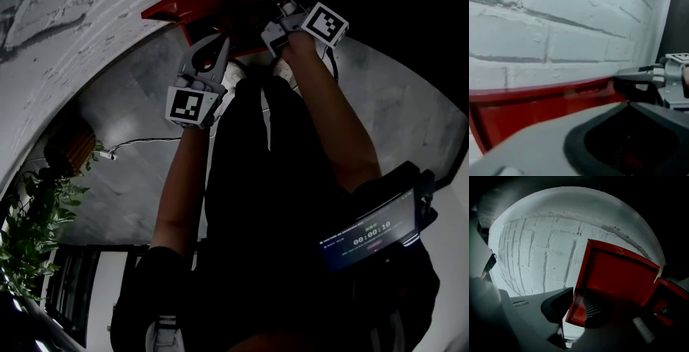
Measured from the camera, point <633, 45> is 281 mm away.
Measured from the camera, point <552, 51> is 177 mm away.
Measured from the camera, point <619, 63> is 287 mm away.
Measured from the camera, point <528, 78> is 180 mm away.
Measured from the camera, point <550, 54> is 178 mm away.
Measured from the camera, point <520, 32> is 140 mm away.
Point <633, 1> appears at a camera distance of 200 mm.
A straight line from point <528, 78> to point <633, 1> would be 283 mm long.
